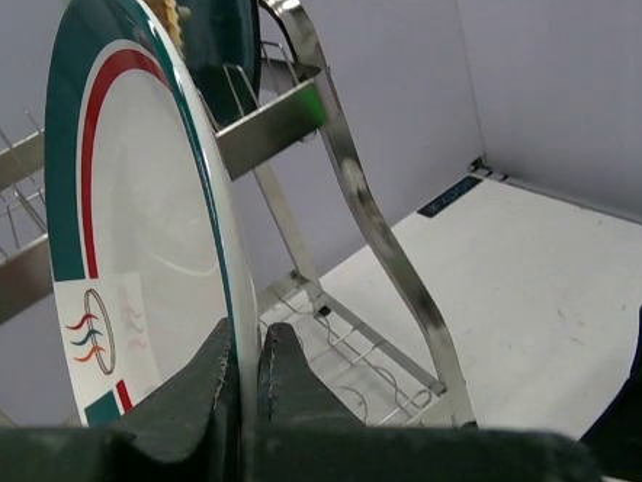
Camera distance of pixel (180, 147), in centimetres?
18.3
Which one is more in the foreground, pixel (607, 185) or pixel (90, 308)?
pixel (90, 308)
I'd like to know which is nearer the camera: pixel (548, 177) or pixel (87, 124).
pixel (87, 124)
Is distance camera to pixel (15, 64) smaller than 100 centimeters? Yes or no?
yes
